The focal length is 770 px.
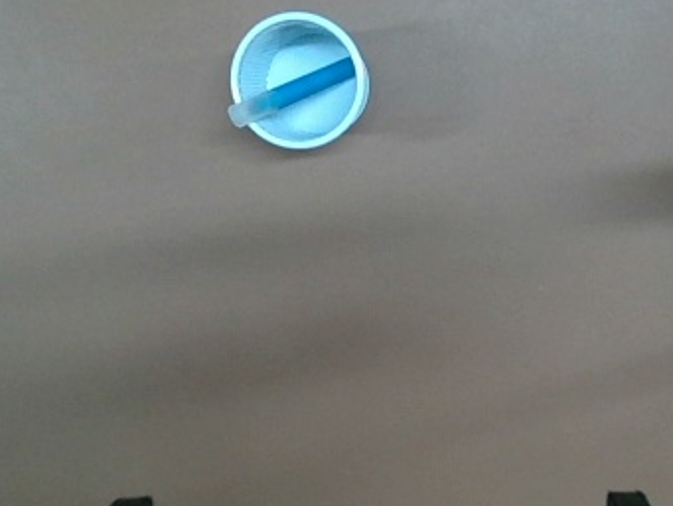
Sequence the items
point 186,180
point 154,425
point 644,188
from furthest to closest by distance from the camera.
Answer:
point 154,425, point 186,180, point 644,188

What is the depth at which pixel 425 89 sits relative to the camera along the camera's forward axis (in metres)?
0.596

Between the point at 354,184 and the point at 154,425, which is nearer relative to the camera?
the point at 354,184

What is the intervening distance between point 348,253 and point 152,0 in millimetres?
250

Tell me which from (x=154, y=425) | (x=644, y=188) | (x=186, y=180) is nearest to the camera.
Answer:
(x=644, y=188)

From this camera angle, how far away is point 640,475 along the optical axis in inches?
25.21

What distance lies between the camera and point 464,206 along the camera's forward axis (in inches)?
24.06

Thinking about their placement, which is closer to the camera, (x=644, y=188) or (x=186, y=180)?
(x=644, y=188)

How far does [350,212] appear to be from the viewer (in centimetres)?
62.5

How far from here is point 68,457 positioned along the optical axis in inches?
27.76

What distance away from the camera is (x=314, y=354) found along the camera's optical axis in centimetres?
65.5

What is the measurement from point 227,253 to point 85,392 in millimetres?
177

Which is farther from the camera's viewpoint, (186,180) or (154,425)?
(154,425)

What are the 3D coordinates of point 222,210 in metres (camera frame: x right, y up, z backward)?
(-0.092, 0.035, -0.639)

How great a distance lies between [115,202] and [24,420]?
0.698 feet

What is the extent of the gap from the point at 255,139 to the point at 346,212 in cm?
9.3

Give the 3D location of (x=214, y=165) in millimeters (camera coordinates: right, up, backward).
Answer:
(-97, 71, -631)

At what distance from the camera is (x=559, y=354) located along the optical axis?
0.627 meters

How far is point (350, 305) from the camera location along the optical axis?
64.2cm

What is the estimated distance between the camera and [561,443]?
643mm

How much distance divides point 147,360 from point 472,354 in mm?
276

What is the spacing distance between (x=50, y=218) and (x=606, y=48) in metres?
0.470

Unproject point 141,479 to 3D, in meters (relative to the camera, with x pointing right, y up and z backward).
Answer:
(-0.169, -0.198, -0.701)
